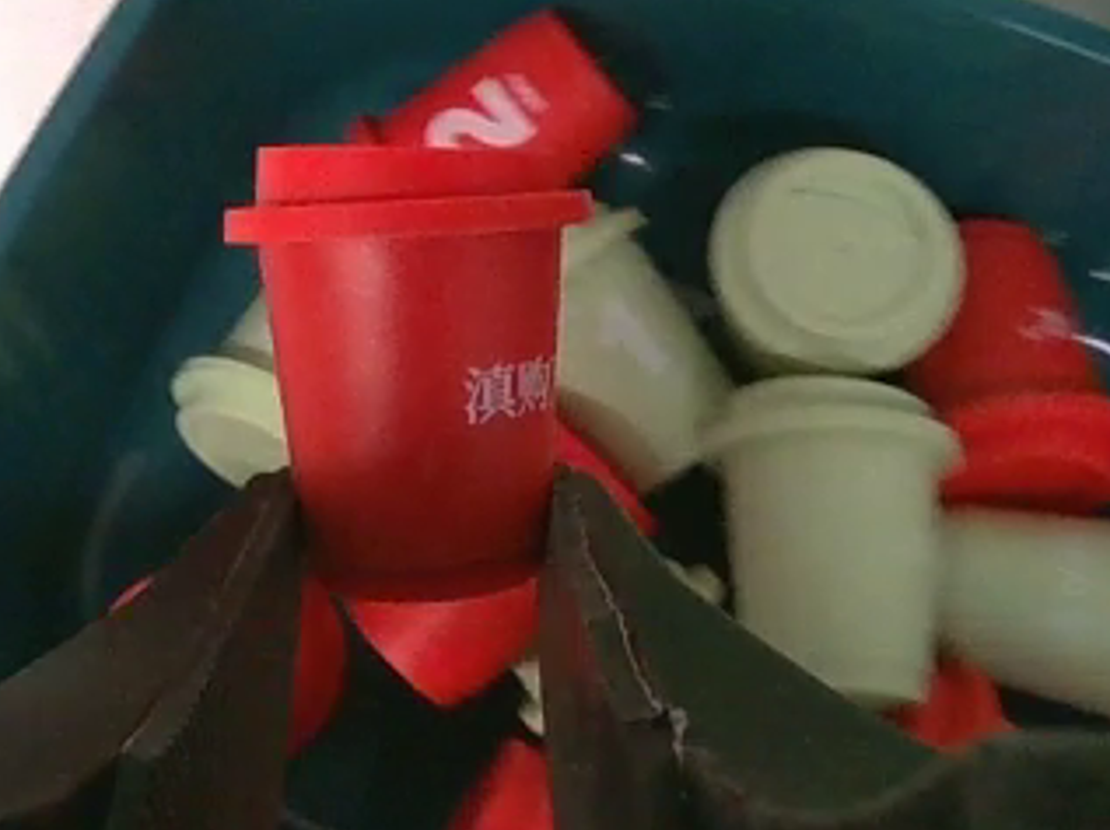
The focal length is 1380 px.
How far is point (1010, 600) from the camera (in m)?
0.202
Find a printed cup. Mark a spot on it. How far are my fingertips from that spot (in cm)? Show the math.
Where the fingertips would meet: at (371, 515), depth ≈ 14.9 cm
Printed cup: at (1108, 618), depth ≈ 19.7 cm
Ahead = object depth − fingertip depth = 19.7 − 14.9 = 4.8 cm
Right of the fingertips ≈ 10.5 cm
Down from the fingertips ≈ 2.1 cm
Distance = √(ahead² + right² + down²) = √(4.8² + 10.5² + 2.1²) = 11.7 cm
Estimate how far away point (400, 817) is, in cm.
22.0
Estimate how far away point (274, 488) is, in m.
0.139
